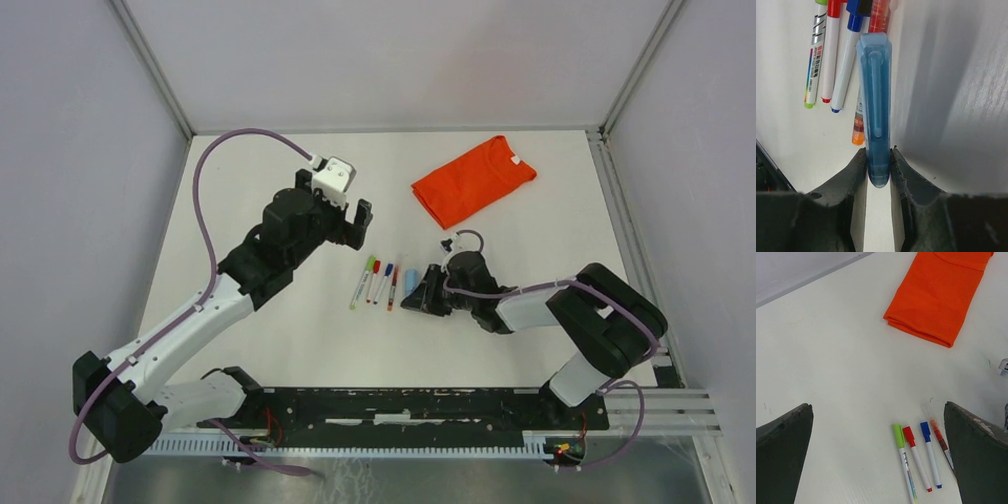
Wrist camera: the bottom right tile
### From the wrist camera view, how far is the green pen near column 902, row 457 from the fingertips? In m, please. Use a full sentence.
Distance from the claw tips to the green pen near column 902, row 457 is estimated at 0.246m.

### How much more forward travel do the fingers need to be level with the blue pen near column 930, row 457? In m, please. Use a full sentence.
Counting only the direction the gripper points, the blue pen near column 930, row 457 is ahead of the jaw tips by 0.053m.

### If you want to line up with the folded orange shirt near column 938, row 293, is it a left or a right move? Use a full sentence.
To reach the folded orange shirt near column 938, row 293, the hand has to go right.

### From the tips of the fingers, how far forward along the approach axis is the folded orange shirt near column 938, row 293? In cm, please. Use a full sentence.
In the gripper's forward direction, the gap from the tips to the folded orange shirt near column 938, row 293 measures 36.3cm.

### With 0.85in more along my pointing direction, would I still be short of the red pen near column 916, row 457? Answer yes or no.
yes

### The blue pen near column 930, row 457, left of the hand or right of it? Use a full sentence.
To line up with the blue pen near column 930, row 457, the gripper must shift right.

